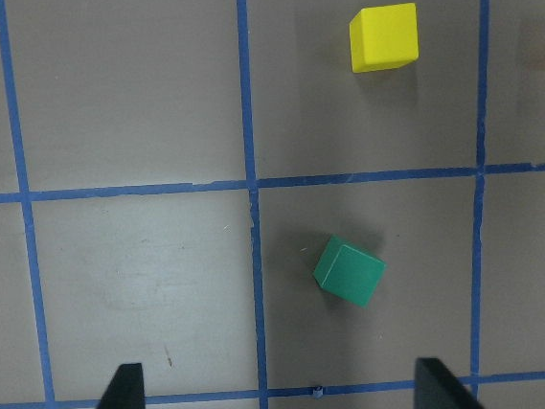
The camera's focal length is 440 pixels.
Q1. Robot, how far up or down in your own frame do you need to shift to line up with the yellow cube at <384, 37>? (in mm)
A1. up 189

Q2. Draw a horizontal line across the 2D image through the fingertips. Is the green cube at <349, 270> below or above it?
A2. Above

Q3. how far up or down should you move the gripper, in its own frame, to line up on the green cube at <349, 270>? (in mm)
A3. down 29

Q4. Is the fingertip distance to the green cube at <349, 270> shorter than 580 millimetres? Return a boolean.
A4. True

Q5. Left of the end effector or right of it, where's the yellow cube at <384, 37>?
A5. right

